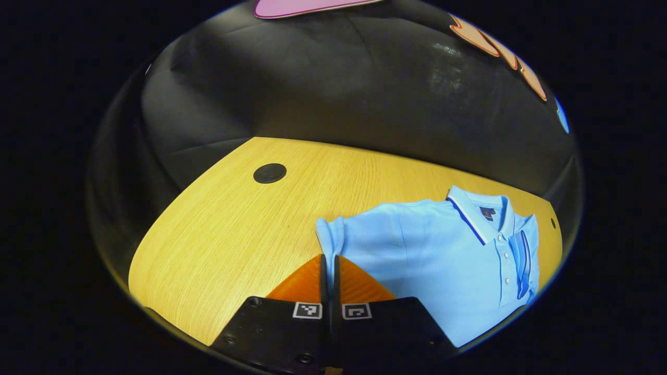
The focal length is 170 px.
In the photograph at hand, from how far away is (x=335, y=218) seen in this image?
0.181 meters

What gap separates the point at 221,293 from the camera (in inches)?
3.90

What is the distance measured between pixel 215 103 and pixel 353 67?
11.69 inches

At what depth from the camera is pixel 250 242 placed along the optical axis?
0.147 meters

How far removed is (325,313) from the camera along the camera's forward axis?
6.0 centimetres

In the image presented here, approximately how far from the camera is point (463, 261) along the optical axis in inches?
5.24

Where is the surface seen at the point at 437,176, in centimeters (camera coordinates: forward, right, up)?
(25.1, 18.6, 3.0)

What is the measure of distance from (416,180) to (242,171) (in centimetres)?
27.3

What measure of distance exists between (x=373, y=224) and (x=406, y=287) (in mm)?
86

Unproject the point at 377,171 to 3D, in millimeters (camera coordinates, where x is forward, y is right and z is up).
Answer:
(246, 68, 34)

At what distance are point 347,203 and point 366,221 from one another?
0.112 ft

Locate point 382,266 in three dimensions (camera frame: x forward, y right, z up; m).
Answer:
(0.140, 0.048, -0.083)

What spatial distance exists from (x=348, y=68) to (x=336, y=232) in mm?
256

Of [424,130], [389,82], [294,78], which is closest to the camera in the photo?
[389,82]

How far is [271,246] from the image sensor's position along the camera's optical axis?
0.147 m

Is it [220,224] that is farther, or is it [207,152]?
[207,152]

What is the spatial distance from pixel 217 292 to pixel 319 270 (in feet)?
0.352

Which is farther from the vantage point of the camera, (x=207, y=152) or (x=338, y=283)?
(x=207, y=152)

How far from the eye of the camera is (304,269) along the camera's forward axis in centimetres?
11.1

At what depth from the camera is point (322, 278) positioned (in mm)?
100

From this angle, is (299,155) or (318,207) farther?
(299,155)

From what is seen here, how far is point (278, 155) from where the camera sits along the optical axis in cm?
26.9

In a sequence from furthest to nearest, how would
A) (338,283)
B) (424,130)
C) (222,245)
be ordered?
(424,130) → (222,245) → (338,283)
